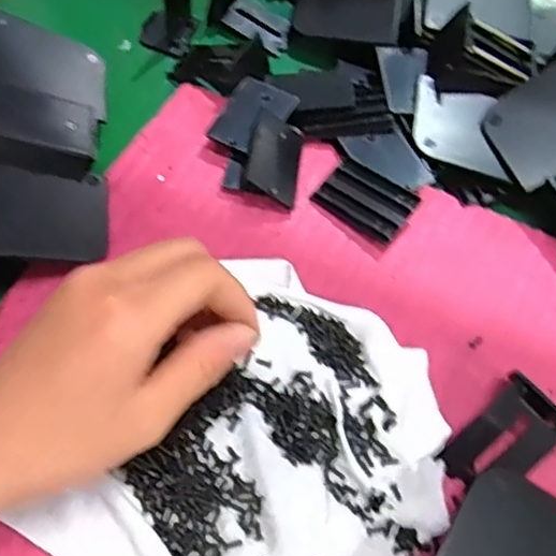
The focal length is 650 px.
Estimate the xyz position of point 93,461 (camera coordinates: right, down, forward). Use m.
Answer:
(-0.069, 0.068, 0.239)

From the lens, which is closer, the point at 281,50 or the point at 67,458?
the point at 67,458

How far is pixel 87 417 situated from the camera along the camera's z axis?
0.232m

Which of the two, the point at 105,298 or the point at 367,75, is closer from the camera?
the point at 105,298

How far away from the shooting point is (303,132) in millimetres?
397

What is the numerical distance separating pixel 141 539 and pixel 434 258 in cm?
21.2

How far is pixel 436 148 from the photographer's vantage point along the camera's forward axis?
38.7 cm

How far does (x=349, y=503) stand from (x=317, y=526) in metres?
0.018

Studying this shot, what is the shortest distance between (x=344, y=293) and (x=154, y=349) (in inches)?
5.48

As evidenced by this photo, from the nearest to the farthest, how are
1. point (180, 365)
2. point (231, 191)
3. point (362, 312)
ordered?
1. point (180, 365)
2. point (362, 312)
3. point (231, 191)

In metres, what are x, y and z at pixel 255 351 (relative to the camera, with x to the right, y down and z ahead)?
(-0.011, 0.037, 0.322)

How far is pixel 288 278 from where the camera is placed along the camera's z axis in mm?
340

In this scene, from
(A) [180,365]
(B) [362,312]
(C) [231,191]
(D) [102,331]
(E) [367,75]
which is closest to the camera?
(D) [102,331]

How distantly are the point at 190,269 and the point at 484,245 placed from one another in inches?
7.72

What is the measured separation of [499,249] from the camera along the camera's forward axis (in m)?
0.372

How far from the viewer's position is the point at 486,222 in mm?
382

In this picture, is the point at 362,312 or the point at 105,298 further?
the point at 362,312

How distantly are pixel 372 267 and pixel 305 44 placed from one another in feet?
0.592

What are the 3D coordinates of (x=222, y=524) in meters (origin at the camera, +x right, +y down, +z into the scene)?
(-0.024, 0.107, 0.280)

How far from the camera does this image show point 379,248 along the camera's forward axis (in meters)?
0.365

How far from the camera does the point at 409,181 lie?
1.257ft

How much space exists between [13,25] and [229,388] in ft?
0.767

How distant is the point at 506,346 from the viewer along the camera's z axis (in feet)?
1.120
